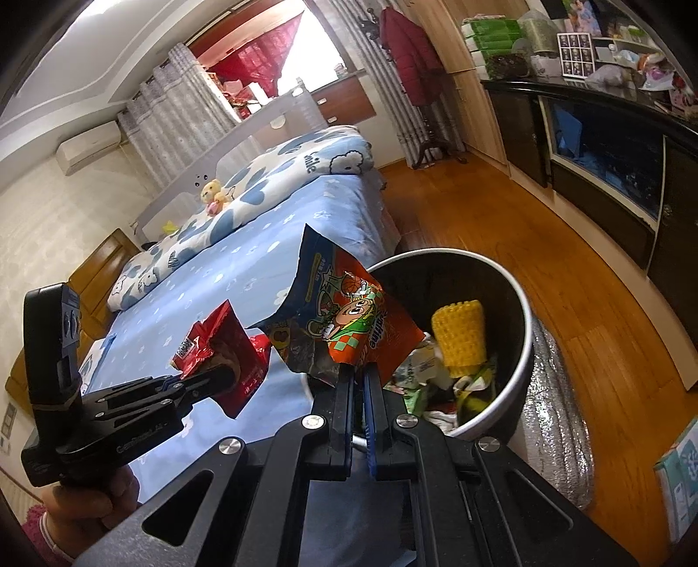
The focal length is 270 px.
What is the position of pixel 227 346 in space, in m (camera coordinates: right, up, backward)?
(-0.082, -0.031, -0.159)

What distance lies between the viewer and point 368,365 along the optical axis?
0.388ft

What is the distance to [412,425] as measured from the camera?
7.6 cm

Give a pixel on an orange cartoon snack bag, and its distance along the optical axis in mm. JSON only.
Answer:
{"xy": [349, 323], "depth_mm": 122}

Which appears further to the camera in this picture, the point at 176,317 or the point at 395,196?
the point at 395,196

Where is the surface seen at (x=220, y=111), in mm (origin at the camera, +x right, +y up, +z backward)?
(-1124, 1594, -1644)

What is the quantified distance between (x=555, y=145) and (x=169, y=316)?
1.586 meters

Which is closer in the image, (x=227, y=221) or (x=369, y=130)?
(x=227, y=221)

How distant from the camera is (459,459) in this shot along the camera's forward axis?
65 mm

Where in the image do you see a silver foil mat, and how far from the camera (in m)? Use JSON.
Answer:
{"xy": [554, 401], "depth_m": 0.373}

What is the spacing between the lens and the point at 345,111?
6.073 feet

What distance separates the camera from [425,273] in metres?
0.272

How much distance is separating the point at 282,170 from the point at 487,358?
39.85 inches

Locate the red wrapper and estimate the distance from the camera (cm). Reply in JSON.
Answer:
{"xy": [227, 353], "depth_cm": 15.9}

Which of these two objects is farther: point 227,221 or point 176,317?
point 227,221

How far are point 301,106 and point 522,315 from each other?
1564 millimetres

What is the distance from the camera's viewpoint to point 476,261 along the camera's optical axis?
0.742 feet

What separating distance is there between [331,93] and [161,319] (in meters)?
2.089

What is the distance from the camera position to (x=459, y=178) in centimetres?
155.4

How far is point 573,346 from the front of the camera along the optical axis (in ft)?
1.894
